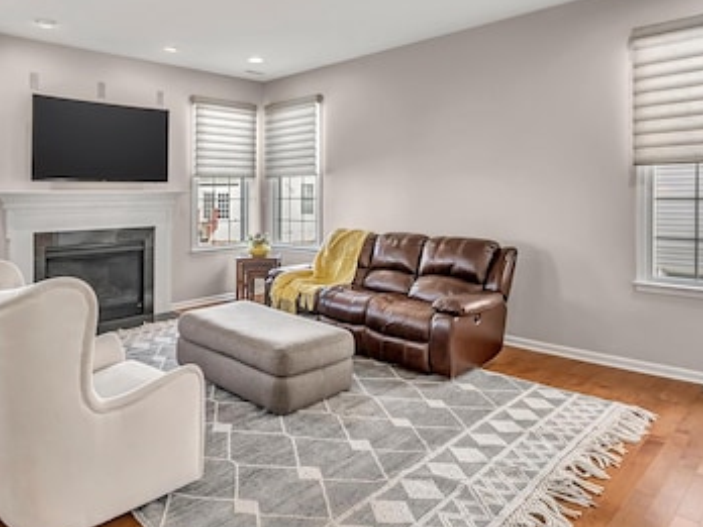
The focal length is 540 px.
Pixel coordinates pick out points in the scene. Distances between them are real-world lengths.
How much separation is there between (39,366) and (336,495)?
132 centimetres

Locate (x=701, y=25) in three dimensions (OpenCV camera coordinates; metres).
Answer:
(2.24, -1.56, 3.65)

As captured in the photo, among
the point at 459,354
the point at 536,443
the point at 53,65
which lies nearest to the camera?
the point at 536,443

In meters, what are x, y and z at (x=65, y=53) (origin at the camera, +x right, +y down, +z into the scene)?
(-2.74, -2.01, 4.71)

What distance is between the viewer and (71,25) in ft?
13.6

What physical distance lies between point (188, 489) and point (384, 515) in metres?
0.84

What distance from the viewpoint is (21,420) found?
5.99 ft

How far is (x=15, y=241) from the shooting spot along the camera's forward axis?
446 centimetres

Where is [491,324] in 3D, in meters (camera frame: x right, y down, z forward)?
(1.01, 0.42, 4.21)

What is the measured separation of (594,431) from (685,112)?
7.16 ft

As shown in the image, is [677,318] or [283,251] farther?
[283,251]

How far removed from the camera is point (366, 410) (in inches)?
129

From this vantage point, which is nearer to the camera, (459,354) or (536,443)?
(536,443)

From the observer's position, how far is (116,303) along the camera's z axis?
5.23 meters

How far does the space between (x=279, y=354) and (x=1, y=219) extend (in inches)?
123

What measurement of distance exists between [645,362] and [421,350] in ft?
5.24

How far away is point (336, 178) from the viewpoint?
5.92 metres

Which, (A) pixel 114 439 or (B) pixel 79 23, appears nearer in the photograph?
(A) pixel 114 439

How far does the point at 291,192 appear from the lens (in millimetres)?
6532

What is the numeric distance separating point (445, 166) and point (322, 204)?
1599mm

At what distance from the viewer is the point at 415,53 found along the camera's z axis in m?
5.16

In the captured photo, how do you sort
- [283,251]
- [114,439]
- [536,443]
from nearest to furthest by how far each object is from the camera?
[114,439] → [536,443] → [283,251]

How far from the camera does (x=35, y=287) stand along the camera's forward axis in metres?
1.70
